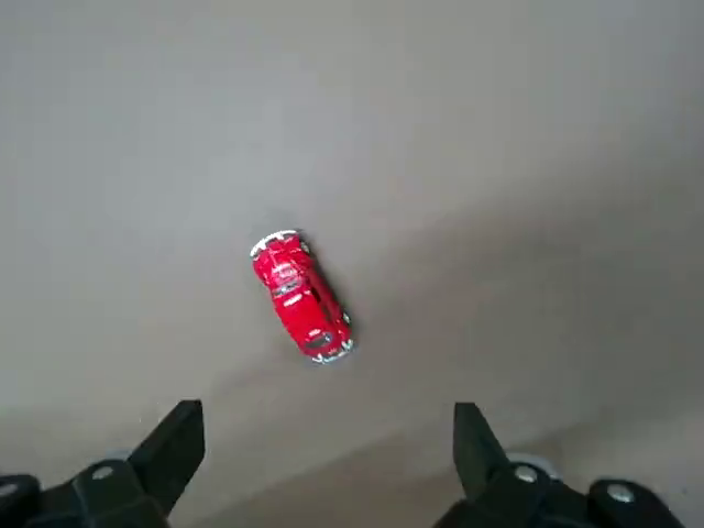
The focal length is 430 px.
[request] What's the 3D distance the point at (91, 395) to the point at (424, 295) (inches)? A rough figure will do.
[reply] ~13 inches
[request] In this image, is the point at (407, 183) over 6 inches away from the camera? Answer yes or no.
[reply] yes
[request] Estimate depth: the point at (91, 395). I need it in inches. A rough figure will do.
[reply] ~16 inches
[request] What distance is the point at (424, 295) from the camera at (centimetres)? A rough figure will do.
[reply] ~36 centimetres
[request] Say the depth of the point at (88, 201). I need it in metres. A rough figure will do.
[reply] ~0.37 metres
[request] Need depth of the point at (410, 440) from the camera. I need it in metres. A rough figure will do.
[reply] ~0.39 metres
